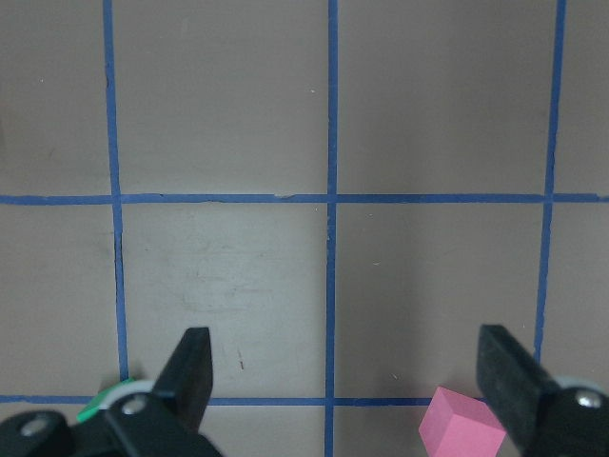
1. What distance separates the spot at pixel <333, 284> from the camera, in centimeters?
50.2 centimeters
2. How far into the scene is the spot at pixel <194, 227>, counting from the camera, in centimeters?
49.4 centimeters
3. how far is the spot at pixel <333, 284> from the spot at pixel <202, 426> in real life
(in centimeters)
22.9 centimeters
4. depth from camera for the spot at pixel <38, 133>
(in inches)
18.9 inches
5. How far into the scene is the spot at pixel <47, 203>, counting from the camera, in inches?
19.3 inches
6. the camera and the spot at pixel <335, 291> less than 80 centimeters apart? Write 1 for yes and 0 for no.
1
